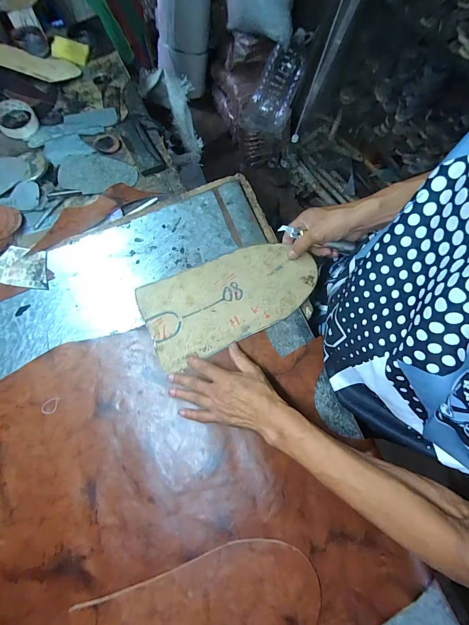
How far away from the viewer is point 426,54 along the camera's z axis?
1.15m

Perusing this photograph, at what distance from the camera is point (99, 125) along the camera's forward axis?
701 mm

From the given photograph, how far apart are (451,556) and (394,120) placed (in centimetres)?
167.1

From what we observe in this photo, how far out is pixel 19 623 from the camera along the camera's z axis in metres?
0.37

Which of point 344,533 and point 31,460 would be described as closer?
point 344,533

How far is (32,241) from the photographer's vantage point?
58.4 centimetres

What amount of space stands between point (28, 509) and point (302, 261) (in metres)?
0.55

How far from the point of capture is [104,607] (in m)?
0.37

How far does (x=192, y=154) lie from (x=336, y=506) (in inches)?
37.14

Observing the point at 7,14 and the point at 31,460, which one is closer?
the point at 31,460

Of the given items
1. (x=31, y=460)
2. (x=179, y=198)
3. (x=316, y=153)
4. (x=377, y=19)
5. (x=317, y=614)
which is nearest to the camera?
(x=317, y=614)

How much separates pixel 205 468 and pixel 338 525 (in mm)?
192

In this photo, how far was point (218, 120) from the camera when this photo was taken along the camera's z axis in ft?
5.78

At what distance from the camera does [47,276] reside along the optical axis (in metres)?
0.53

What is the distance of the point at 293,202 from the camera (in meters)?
1.74

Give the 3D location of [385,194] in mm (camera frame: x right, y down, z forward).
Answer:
(208, -163, 407)

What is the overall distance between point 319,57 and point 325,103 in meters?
0.20

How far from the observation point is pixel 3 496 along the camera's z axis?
0.41 metres

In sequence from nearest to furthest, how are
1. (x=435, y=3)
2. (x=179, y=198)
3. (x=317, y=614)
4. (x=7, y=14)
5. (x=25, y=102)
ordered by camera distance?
1. (x=317, y=614)
2. (x=179, y=198)
3. (x=25, y=102)
4. (x=7, y=14)
5. (x=435, y=3)

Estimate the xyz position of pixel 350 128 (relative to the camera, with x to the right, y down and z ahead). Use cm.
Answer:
(62.1, -98.3, 157.9)

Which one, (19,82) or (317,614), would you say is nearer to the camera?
(317,614)

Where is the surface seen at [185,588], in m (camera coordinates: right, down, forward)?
(-0.064, 0.355, 0.379)

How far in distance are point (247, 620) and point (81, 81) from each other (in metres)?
1.12
